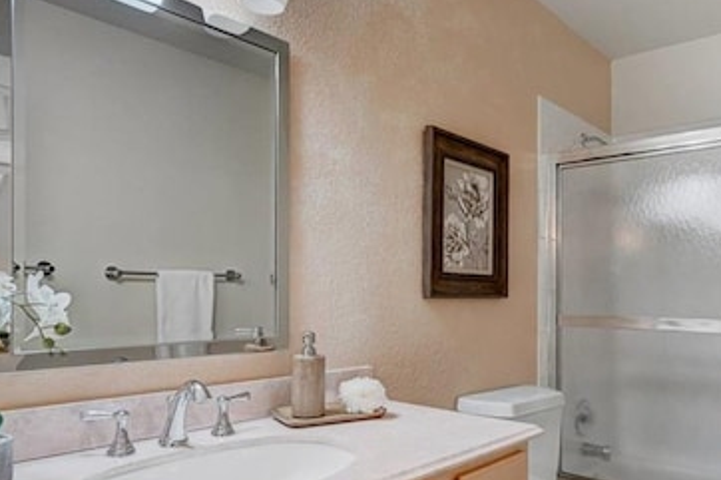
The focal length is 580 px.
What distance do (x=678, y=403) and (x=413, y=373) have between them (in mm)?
1262

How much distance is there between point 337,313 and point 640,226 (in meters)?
1.49

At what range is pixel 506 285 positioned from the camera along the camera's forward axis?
2220 millimetres

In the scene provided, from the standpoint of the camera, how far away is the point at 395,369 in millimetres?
1745

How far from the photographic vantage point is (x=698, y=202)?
221cm

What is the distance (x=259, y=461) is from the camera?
1.20 metres

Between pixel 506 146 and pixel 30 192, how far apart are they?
167 centimetres

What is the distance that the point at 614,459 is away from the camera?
7.54ft

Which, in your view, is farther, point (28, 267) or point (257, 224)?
point (257, 224)

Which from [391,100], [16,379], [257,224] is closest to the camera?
[16,379]

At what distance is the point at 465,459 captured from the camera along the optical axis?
106 cm

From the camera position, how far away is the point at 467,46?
2.15 meters

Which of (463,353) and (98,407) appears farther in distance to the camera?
(463,353)

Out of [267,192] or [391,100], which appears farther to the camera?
[391,100]

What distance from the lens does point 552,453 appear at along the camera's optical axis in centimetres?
200

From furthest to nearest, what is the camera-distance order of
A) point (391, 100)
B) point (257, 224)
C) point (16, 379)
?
1. point (391, 100)
2. point (257, 224)
3. point (16, 379)

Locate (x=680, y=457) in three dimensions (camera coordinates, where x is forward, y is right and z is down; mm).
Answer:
(2187, 1328, 900)

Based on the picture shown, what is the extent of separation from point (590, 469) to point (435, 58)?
178 cm

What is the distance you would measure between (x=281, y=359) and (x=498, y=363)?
40.3 inches

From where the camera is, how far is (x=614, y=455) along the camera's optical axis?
231 centimetres

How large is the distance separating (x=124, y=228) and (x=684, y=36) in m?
2.71

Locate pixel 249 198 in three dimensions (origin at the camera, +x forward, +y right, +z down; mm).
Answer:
(1460, -257, -94)

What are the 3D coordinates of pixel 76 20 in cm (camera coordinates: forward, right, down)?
(124, -53, -41)
